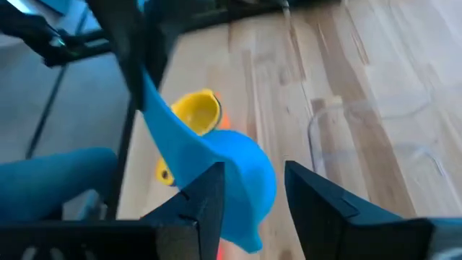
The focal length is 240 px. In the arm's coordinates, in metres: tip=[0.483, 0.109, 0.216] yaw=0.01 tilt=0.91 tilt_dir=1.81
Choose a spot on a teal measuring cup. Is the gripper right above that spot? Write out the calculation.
Teal measuring cup: at (191, 152)
Going straight down, the gripper lands at: (262, 178)
Error right in the picture ≈ -0.036 m
Error up in the picture ≈ 0.014 m
Picture right, in the arm's axes = (cos(yaw), sin(yaw)) = (cos(0.01), sin(0.01)) = (1.000, 0.010)
Picture up, in the arm's axes = (-sin(yaw), cos(yaw)) = (-0.010, 1.000)
Move = error right × picture right + error up × picture up = -0.036 × (1.000, 0.010) + 0.014 × (-0.010, 1.000) = (-0.036, 0.014) m
Target = tip + move = (0.483, 0.109) + (-0.036, 0.014) = (0.447, 0.123) m
Distance to move = √((-0.036)² + 0.014²) = 0.039 m
Lined up (within 0.02 m)? 0.039 ≥ 0.02, so no
